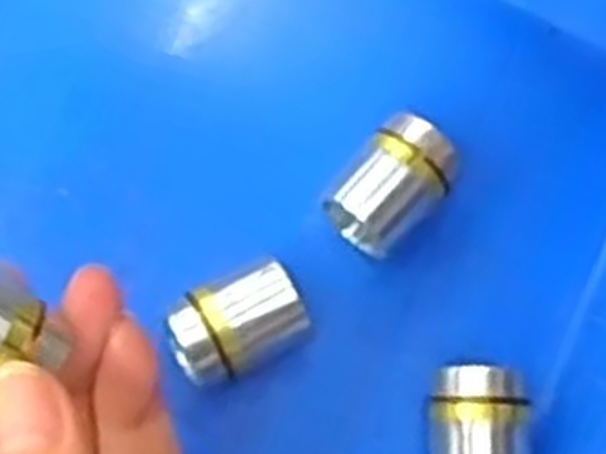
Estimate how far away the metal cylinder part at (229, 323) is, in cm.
30.1
